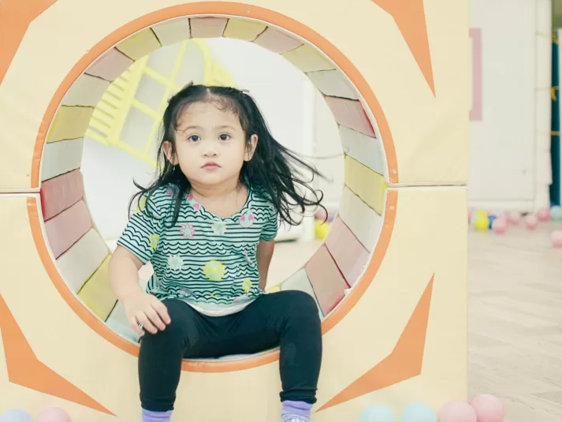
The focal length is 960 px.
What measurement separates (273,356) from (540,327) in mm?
1228

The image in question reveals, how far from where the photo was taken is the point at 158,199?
1.89 metres

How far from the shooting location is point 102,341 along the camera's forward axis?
1.79 metres

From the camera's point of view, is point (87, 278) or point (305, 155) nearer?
point (87, 278)

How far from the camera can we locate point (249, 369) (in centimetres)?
180

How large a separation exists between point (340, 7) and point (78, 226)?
87cm

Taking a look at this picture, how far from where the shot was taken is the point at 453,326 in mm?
1822

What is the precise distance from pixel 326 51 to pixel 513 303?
1605 mm

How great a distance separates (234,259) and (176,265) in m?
0.11

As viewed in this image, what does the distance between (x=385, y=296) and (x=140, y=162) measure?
2.37m

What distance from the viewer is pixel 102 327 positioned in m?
1.80

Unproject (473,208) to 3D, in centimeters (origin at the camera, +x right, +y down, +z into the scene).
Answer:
(109, -1, 548)

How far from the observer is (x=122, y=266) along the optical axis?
1.81 meters

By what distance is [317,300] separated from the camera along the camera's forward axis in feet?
7.43

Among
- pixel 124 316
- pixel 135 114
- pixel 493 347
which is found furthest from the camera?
pixel 135 114

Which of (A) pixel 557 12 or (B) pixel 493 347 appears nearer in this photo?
(B) pixel 493 347

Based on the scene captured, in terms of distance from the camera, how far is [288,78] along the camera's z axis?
169 inches

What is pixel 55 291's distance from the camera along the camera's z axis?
1.78 meters

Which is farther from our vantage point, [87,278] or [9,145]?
[87,278]

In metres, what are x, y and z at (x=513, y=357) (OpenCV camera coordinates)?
(0.58, 0.37, 2.43)

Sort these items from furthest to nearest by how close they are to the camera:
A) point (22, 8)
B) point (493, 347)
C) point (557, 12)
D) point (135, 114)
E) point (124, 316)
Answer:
1. point (557, 12)
2. point (135, 114)
3. point (493, 347)
4. point (124, 316)
5. point (22, 8)

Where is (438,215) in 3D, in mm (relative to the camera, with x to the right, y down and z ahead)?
(295, 9, 1811)

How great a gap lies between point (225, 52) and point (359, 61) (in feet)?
8.04
